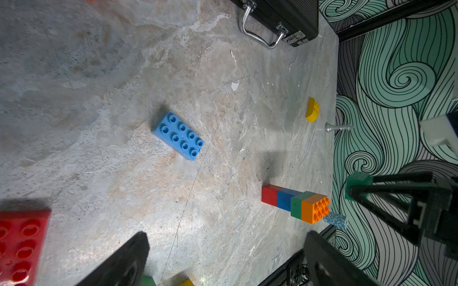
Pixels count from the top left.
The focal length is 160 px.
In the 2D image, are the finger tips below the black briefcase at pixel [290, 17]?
Yes
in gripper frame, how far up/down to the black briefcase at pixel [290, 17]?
156 mm up
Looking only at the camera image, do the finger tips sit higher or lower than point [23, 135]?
Lower
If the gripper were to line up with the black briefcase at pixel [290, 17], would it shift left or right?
right
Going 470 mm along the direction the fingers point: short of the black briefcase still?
No
